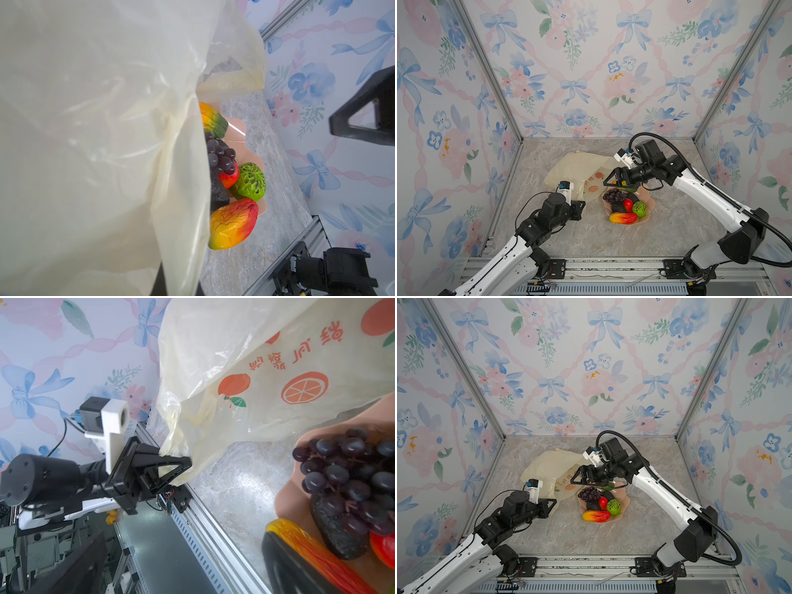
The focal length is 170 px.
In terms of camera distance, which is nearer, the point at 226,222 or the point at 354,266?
the point at 226,222

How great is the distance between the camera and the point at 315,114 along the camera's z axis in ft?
2.265

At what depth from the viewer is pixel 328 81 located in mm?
665

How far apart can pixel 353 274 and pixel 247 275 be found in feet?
0.649

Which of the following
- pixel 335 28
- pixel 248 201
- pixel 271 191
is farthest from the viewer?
pixel 335 28

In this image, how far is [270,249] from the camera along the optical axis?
0.422 metres

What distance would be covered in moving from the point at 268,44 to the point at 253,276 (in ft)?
2.842

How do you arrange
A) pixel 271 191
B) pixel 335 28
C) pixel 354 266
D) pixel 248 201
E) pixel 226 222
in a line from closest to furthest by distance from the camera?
pixel 226 222
pixel 248 201
pixel 354 266
pixel 271 191
pixel 335 28

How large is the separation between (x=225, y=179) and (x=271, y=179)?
0.993 feet

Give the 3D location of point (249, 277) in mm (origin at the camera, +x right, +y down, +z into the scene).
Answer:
(104, 248, 347)

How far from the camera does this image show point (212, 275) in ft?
0.957

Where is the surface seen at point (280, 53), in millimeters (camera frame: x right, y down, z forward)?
(360, -388, 779)

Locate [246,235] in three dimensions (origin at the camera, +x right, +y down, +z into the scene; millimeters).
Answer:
(73, 124, 257)

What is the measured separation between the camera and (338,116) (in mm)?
145

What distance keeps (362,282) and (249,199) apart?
0.862 ft

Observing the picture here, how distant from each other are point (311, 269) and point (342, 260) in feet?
0.217

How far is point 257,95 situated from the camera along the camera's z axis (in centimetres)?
69.9

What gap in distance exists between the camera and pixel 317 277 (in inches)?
15.64

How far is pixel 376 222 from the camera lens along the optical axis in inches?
23.03

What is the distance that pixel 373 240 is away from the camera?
1.935ft

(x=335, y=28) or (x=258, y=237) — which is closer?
(x=258, y=237)

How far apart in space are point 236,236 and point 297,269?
0.316 metres
